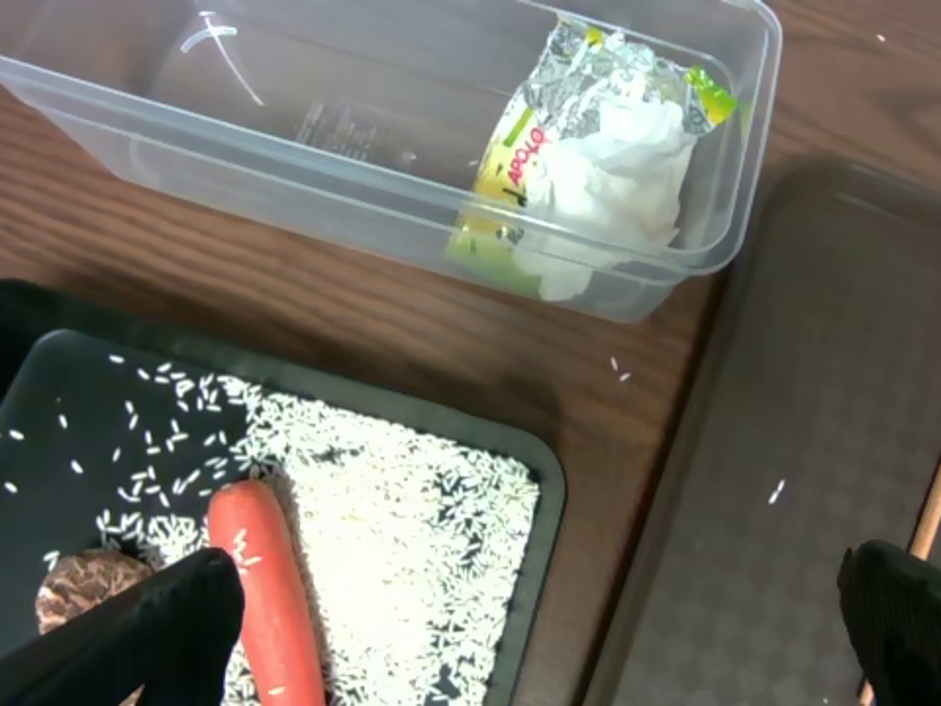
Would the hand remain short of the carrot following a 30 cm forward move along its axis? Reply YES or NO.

NO

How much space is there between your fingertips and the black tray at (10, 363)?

31.2 cm

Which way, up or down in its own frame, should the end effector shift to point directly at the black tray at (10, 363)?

down

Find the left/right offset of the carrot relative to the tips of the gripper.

11.8 cm left

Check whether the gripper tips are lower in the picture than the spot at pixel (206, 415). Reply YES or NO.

YES

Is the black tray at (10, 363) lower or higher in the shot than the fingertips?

higher

